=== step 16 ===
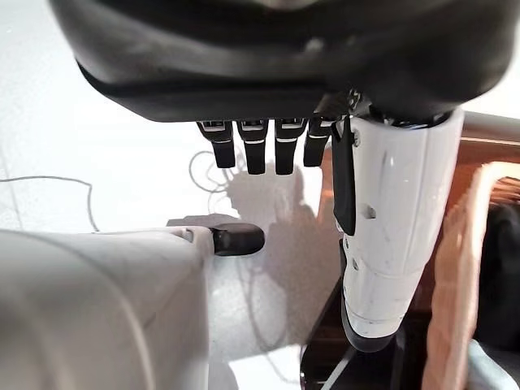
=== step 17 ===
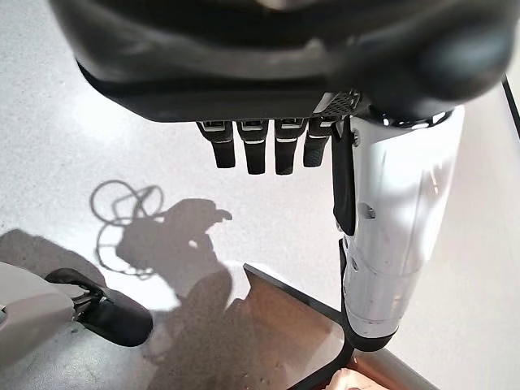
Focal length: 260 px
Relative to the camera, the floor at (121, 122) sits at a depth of 51.0 centimetres.
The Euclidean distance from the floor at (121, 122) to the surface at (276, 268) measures 43.1 centimetres.
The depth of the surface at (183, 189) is 52.6 centimetres.
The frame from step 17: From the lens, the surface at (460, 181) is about 96.8 centimetres away.
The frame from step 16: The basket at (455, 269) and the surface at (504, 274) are 3.0 centimetres apart.
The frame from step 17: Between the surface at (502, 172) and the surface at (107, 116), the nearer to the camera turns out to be the surface at (107, 116).
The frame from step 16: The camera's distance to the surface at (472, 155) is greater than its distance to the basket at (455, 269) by 3.1 centimetres.
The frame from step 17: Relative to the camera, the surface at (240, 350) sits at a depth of 49.9 centimetres.
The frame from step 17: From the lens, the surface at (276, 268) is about 57.0 centimetres away.
